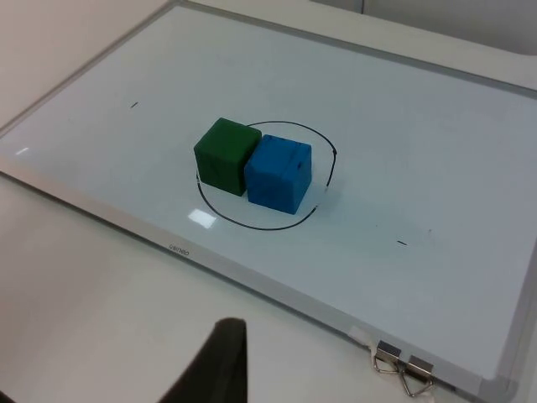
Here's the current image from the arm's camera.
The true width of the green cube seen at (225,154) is 2.1 inches.
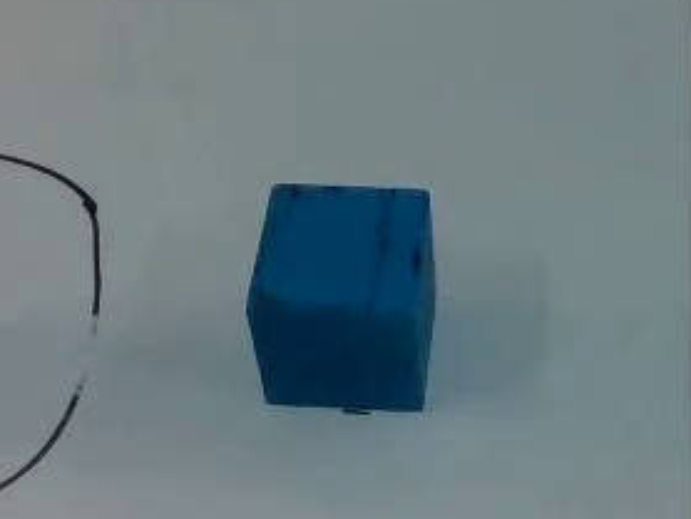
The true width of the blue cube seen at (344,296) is 2.2 inches.
